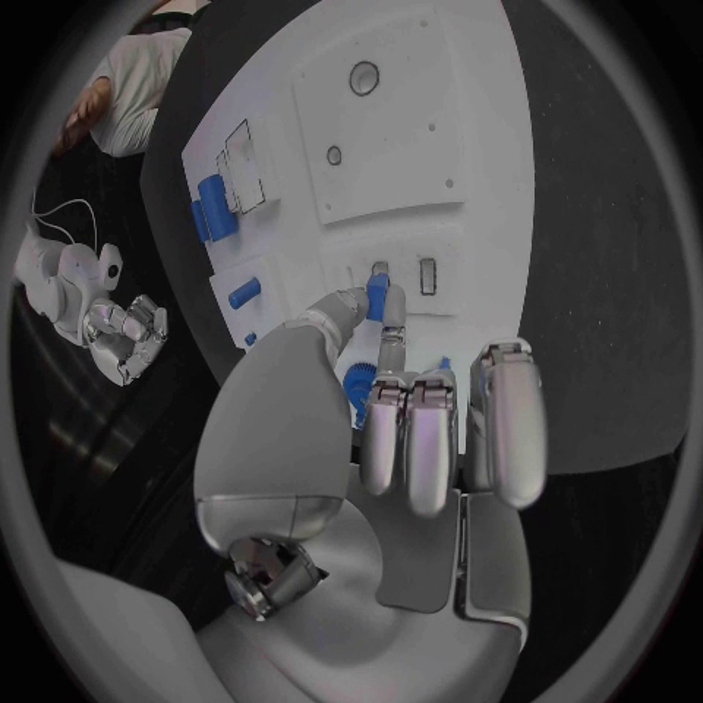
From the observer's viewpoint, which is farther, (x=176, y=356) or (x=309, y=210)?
(x=176, y=356)

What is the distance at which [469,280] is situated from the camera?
5.02 inches

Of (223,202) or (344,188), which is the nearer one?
(344,188)

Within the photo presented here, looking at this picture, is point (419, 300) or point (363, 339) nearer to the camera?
point (419, 300)

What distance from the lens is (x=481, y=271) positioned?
121 mm

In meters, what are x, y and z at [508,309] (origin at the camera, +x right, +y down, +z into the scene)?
(0.119, -0.026, 0.122)

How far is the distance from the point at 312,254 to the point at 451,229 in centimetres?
12.0

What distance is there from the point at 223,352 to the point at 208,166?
29.0 cm

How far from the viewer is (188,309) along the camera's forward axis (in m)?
0.37

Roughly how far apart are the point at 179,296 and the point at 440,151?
55.8 centimetres

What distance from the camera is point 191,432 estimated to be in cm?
88.4

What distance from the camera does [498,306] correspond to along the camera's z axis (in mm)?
125

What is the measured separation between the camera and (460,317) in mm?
143

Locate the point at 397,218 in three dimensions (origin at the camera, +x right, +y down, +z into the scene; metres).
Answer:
(0.032, -0.078, 0.129)

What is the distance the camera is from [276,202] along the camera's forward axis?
160 mm

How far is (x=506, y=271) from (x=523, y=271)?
0.01 metres

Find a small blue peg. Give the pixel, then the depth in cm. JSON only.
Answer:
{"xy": [375, 303], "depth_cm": 13.5}

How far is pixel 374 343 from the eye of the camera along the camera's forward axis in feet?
0.63
